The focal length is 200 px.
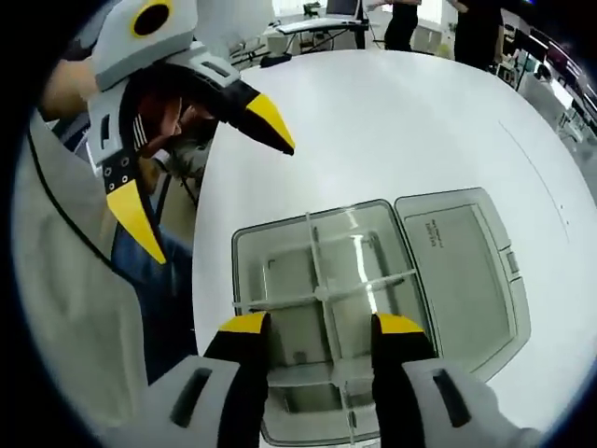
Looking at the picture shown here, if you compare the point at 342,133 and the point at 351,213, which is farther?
the point at 342,133

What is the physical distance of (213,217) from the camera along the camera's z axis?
20.5 cm

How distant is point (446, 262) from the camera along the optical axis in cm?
13.2

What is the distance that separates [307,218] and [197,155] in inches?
30.47

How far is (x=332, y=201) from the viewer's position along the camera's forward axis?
0.19m

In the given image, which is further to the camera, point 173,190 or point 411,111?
point 173,190

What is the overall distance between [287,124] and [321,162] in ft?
0.33

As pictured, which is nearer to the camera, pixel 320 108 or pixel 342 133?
pixel 342 133

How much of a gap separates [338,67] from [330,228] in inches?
17.31

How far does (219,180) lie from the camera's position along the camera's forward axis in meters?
0.23

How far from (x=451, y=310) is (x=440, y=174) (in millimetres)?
152

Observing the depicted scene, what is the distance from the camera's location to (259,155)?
238mm

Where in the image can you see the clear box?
[322, 307]

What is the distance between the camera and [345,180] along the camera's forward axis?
0.20 meters

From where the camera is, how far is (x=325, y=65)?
1.229 ft

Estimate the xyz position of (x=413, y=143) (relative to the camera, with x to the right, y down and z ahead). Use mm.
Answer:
(131, -109, 215)

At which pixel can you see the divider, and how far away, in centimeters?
(320, 273), 15.4 centimeters

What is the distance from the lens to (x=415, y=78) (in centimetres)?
31.1

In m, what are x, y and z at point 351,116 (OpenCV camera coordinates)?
(0.057, -0.163, 0.252)
